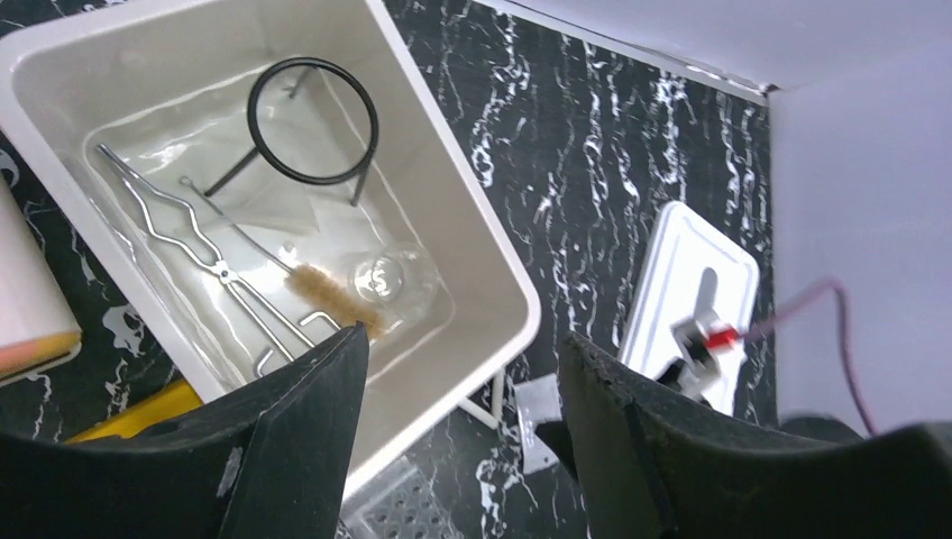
Relative to the brush @ column 331, row 298, is the camera's pointing error a leftward one?
a: yes
b: no
b
After a vertical cut through the gripper's center, which piece, left or right, should I keep to get rid of the brush @ column 331, row 298?
a: left
b: right
b
